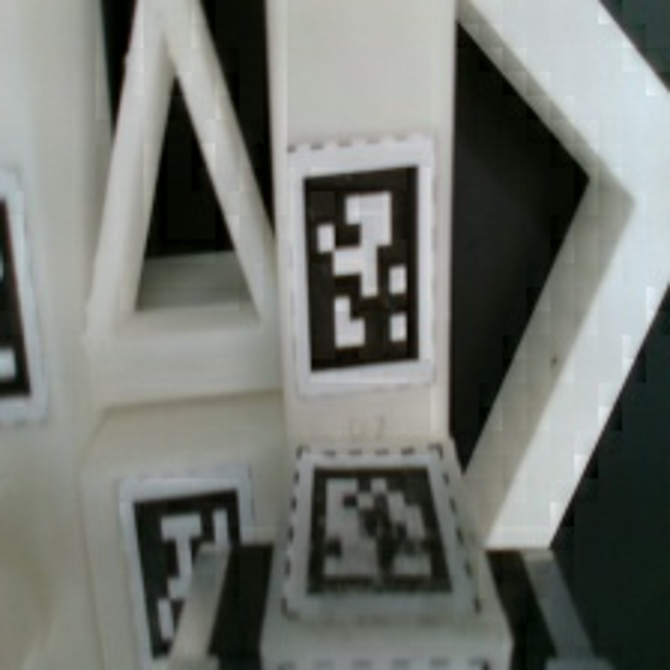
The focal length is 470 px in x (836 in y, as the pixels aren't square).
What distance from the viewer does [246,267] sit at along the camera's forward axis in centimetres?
8.6

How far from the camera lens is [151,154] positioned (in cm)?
8.4

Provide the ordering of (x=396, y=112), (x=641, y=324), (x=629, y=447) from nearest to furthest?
(x=396, y=112) < (x=641, y=324) < (x=629, y=447)

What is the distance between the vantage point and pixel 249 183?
85 mm

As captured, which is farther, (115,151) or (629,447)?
(629,447)

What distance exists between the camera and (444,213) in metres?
0.078

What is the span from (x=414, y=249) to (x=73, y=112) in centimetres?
5.9

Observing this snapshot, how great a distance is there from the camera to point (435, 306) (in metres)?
0.080

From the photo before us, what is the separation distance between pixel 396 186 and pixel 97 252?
5.3cm

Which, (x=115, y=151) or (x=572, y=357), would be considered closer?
(x=115, y=151)

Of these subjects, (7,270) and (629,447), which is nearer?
(7,270)

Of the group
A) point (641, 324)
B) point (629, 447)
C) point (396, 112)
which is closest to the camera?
point (396, 112)

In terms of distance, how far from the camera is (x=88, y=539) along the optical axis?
85 millimetres

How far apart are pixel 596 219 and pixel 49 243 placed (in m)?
0.161

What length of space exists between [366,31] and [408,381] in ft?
0.109

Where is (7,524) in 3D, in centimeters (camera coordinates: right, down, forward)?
(-5.9, 2.0, 8.4)

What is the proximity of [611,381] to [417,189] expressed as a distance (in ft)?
0.377

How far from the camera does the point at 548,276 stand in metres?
0.181

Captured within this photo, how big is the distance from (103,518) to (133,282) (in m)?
0.024

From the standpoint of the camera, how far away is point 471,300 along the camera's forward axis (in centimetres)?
18.4

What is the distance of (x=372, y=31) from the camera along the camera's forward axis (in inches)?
2.86

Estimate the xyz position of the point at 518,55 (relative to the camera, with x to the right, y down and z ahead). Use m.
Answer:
(0.052, -0.045, 0.138)

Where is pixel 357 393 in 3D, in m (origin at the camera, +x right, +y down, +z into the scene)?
(0.003, 0.006, 0.082)
